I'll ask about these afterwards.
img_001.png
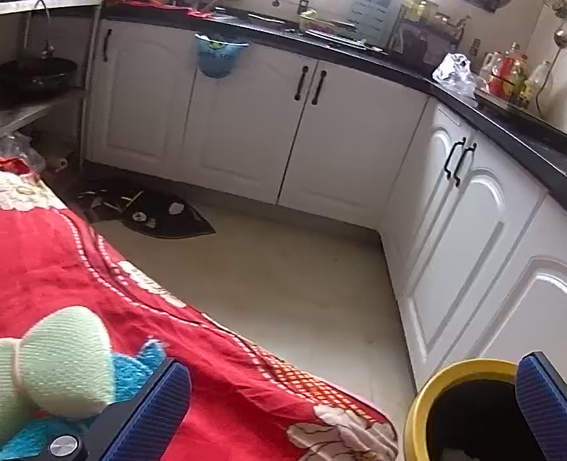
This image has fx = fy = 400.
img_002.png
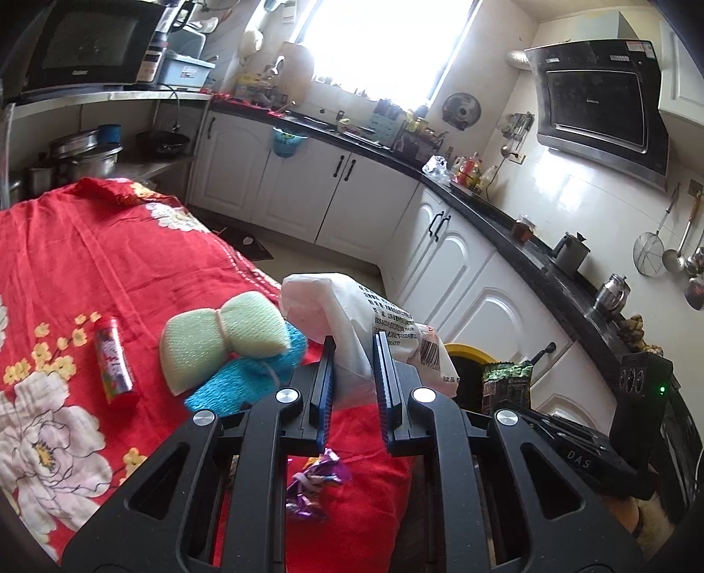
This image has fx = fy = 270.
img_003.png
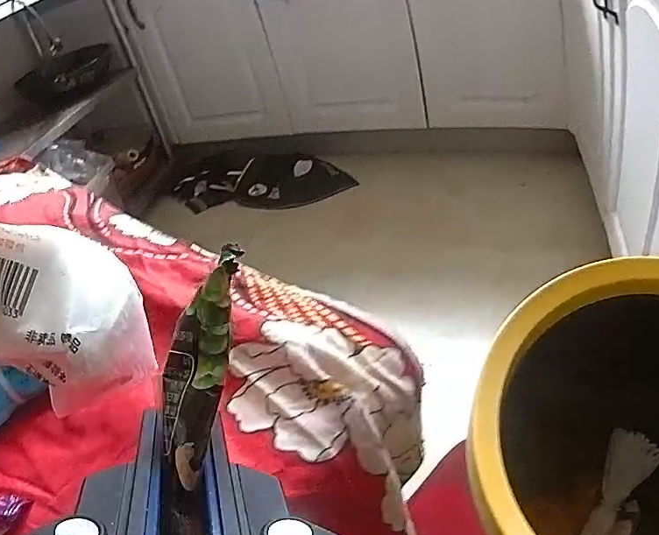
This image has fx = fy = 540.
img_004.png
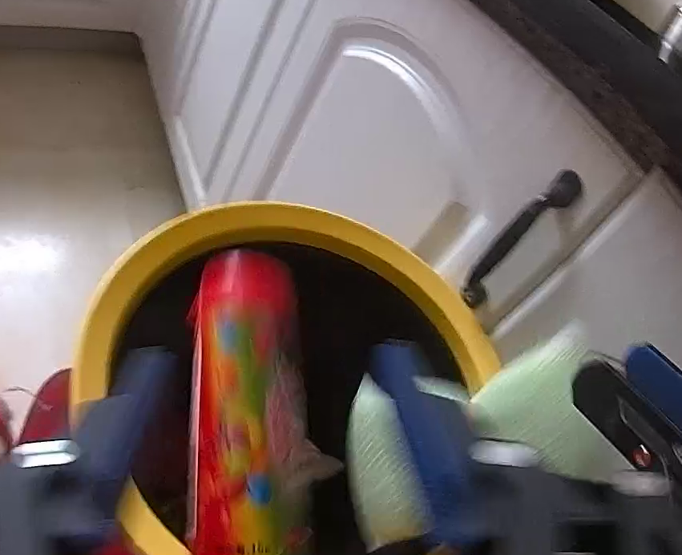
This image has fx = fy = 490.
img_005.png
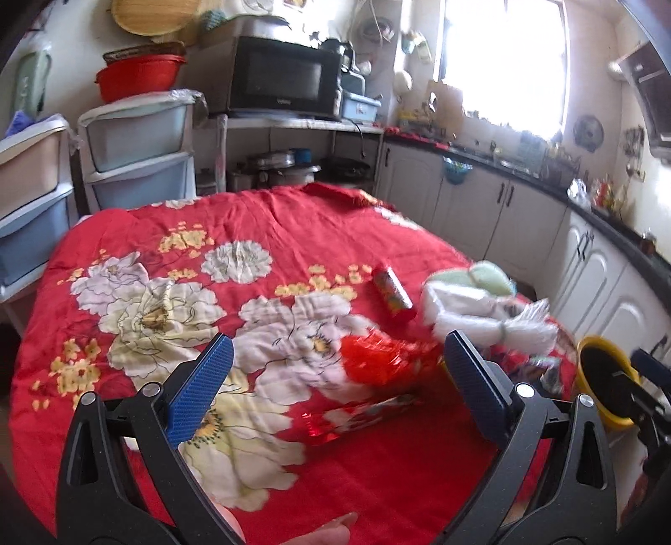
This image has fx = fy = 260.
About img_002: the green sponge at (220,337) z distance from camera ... 0.22 meters
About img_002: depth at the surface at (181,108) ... 1.05 meters
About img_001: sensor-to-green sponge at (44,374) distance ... 0.19 meters
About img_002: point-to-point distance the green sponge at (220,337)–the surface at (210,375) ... 0.04 meters
